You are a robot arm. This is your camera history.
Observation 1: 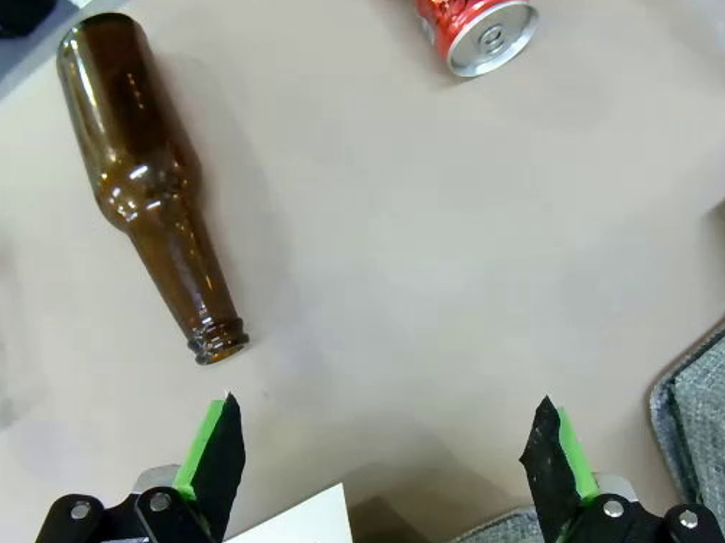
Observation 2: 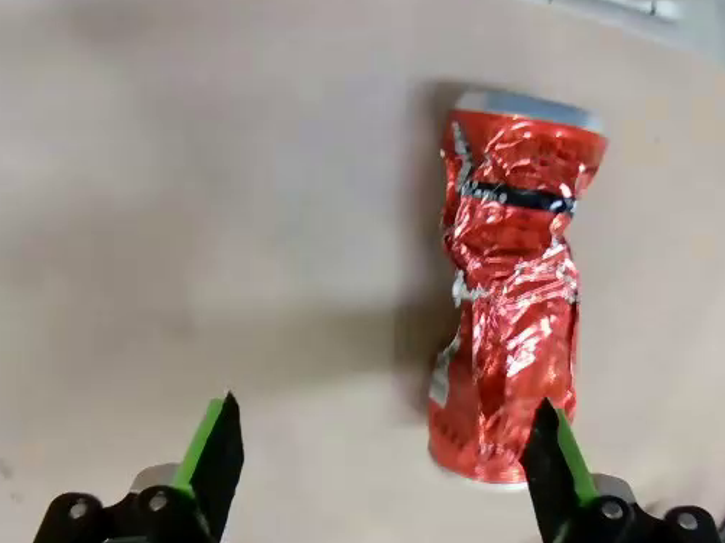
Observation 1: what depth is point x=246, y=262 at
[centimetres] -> 25.4cm
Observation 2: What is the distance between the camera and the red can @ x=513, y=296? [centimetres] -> 15.3cm
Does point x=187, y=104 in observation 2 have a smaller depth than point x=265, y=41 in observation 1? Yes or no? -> Yes
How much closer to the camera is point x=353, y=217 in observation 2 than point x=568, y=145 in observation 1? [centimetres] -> 6.8cm
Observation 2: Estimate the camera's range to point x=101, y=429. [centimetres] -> 16.3cm
